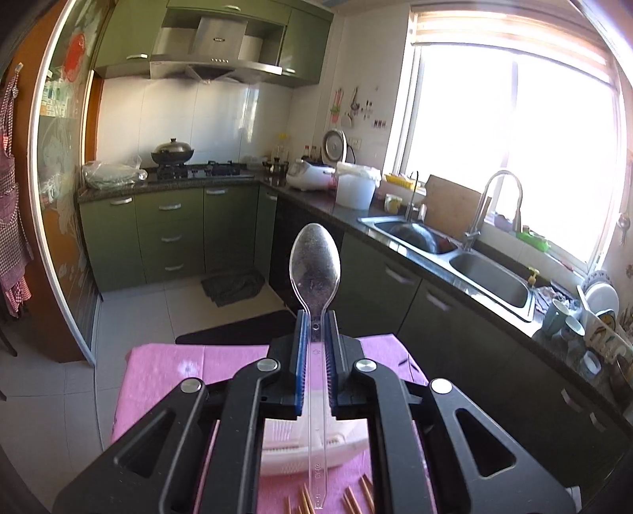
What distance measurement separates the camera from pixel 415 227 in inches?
39.90

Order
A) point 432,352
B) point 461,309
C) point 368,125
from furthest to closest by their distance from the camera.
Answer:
point 368,125, point 432,352, point 461,309

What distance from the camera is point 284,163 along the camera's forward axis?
1940mm

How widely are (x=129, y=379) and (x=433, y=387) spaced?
1.558 ft

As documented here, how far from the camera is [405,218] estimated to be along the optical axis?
121.6cm

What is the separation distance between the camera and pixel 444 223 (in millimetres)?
1117

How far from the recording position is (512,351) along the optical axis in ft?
1.61

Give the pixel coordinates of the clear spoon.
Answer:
(315, 265)

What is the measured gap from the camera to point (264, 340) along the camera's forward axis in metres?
1.37

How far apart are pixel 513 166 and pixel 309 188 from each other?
1197mm

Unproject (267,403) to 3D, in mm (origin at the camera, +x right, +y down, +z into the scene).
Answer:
(-15, 45, 65)

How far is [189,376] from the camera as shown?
357mm

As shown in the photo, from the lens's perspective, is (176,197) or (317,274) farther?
(176,197)

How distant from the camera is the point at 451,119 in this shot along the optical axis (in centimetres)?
111.3

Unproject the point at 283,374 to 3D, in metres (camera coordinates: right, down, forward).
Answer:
(-0.011, 0.040, 0.078)

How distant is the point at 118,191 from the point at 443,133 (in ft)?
6.55

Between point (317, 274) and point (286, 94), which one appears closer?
point (317, 274)

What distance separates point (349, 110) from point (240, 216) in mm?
1127
